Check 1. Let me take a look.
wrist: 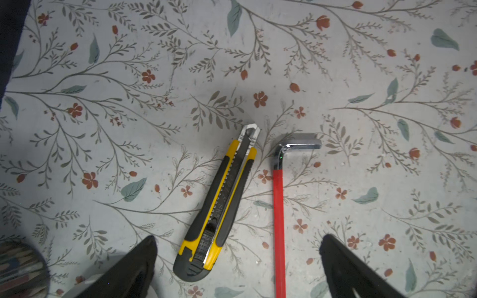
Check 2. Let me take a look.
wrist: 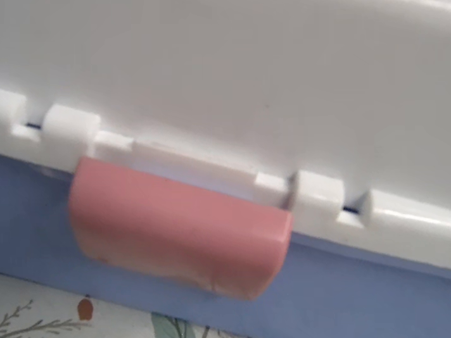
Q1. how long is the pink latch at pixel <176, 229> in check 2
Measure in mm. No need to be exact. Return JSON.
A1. {"result_mm": 51}

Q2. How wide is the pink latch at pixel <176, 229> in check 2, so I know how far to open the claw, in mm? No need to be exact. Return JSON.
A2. {"result_mm": 24}

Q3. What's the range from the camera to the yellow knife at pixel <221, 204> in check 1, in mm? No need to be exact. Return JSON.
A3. {"result_mm": 170}

